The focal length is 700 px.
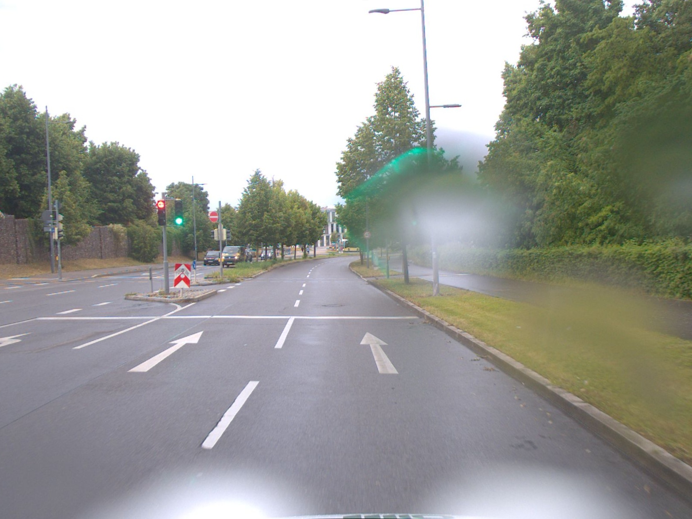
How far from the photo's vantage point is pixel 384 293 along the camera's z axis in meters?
24.8

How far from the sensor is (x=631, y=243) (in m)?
19.9

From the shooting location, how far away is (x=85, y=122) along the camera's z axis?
71.7 meters

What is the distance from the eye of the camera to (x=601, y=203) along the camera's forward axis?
24.9 m

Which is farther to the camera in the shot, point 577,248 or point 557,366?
point 577,248

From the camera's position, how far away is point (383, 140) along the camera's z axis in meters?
31.9

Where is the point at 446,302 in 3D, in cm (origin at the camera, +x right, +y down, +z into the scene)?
(261, 107, 1821)

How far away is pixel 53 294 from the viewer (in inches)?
947

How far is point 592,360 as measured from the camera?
8591 mm

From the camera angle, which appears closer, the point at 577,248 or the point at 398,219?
the point at 577,248

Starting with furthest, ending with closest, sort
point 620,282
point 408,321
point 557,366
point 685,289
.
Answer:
1. point 620,282
2. point 685,289
3. point 408,321
4. point 557,366

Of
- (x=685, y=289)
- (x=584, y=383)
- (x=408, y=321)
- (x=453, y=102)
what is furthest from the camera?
(x=453, y=102)

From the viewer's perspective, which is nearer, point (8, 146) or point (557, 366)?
point (557, 366)

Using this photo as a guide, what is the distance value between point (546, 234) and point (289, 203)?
47958mm

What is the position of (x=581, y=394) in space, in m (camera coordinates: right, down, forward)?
(2.29, 1.25, 6.77)

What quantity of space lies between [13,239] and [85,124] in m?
29.6

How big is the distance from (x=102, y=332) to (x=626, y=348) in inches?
352

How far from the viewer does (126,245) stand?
70449 millimetres

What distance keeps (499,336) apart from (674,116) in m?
14.4

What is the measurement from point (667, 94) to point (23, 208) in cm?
4734

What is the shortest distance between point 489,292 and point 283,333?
961 cm

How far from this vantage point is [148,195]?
257 ft

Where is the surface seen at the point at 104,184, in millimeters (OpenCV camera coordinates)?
(-25789, -7707, 75209)
